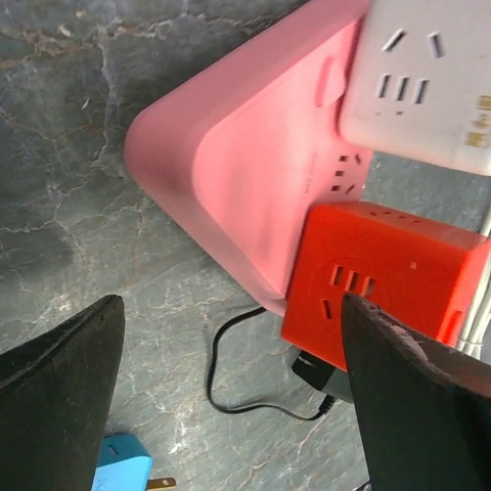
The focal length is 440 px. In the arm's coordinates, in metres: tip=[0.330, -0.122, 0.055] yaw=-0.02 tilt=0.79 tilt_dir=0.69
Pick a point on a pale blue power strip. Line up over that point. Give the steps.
Pale blue power strip: pixel (125, 460)
Where the gripper would land: (160, 256)
Offset right in the picture: about -0.030 m
Offset up in the picture: about -0.084 m
Picture right, in the arm's axes = (cos(yaw), sin(yaw)) = (cos(-0.02), sin(-0.02)) = (1.000, -0.020)
Picture up, in the arm's axes = (-sin(yaw), cos(yaw)) = (0.020, 1.000)
Move = offset right * picture right + offset up * picture up = -0.030 * (1.000, -0.020) + (-0.084) * (0.020, 1.000) = (-0.032, -0.083) m
Target = tip + move = (0.330, -0.122) + (-0.032, -0.083) = (0.298, -0.205) m
Length of the move = sqrt((-0.032)^2 + (-0.083)^2) = 0.089 m
Lined up before the move (within 0.02 m)? 0.089 >= 0.02, so no
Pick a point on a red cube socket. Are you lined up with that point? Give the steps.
Red cube socket: pixel (377, 253)
Where the gripper would land: (160, 256)
Offset right in the picture: about 0.050 m
Offset up in the picture: about 0.012 m
Picture right, in the arm's axes = (cos(yaw), sin(yaw)) = (cos(-0.02), sin(-0.02)) = (1.000, -0.020)
Picture up, in the arm's axes = (-sin(yaw), cos(yaw)) = (0.020, 1.000)
Move = offset right * picture right + offset up * picture up = 0.050 * (1.000, -0.020) + 0.012 * (0.020, 1.000) = (0.050, 0.011) m
Target = tip + move = (0.330, -0.122) + (0.050, 0.011) = (0.380, -0.111) m
Length of the move = sqrt(0.050^2 + 0.011^2) = 0.051 m
Lined up (within 0.02 m)? 0.051 >= 0.02, so no
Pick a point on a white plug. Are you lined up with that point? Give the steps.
White plug: pixel (456, 63)
Where the gripper would land: (160, 256)
Offset right in the picture: about 0.066 m
Offset up in the picture: about 0.074 m
Picture right, in the arm's axes = (cos(yaw), sin(yaw)) = (cos(-0.02), sin(-0.02)) = (1.000, -0.020)
Picture up, in the arm's axes = (-sin(yaw), cos(yaw)) = (0.020, 1.000)
Move = offset right * picture right + offset up * picture up = 0.066 * (1.000, -0.020) + 0.074 * (0.020, 1.000) = (0.067, 0.073) m
Target = tip + move = (0.330, -0.122) + (0.067, 0.073) = (0.397, -0.049) m
Length of the move = sqrt(0.067^2 + 0.073^2) = 0.099 m
Lined up (within 0.02 m)? 0.099 >= 0.02, so no
